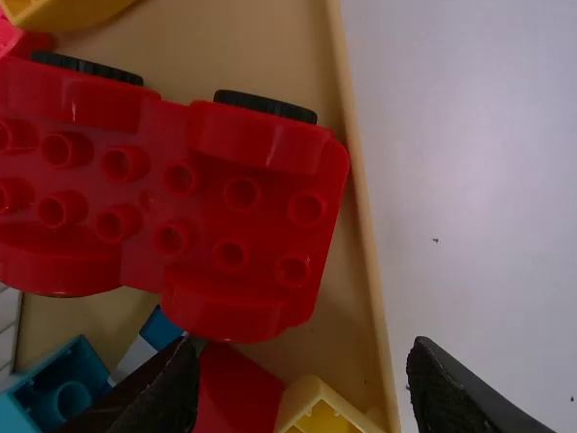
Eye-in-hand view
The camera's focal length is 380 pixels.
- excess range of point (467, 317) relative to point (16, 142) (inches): 0.8
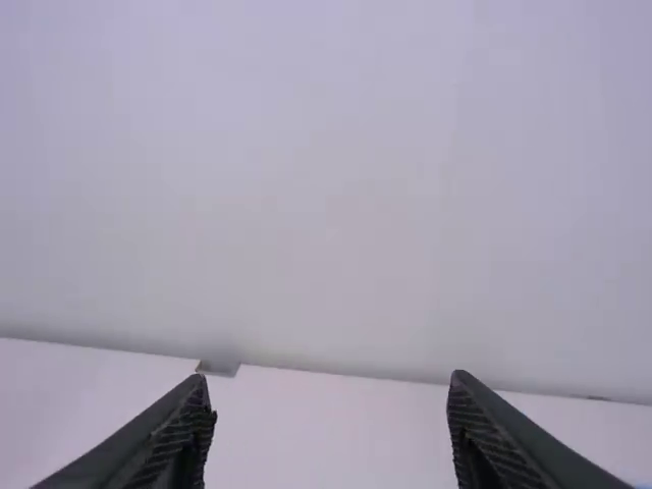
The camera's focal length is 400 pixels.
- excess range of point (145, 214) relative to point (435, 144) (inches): 3.6
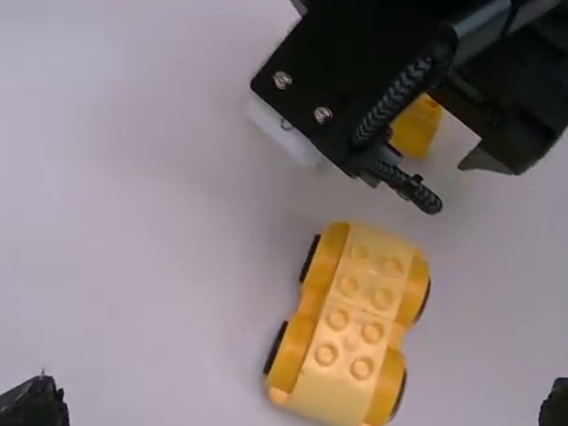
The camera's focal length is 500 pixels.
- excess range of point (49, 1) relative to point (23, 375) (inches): 3.8
